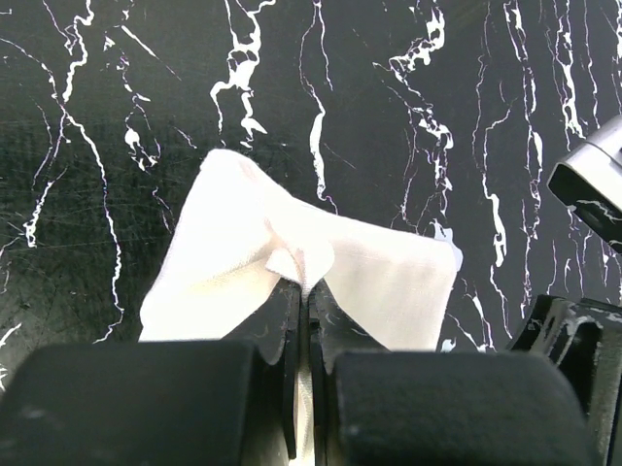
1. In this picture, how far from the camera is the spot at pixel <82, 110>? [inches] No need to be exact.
6 in
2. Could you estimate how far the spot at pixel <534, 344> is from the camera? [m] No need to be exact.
0.14 m
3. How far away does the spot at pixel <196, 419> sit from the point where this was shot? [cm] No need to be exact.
3 cm
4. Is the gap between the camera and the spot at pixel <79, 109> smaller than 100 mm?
Nope
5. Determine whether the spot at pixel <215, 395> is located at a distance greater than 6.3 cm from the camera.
Nope
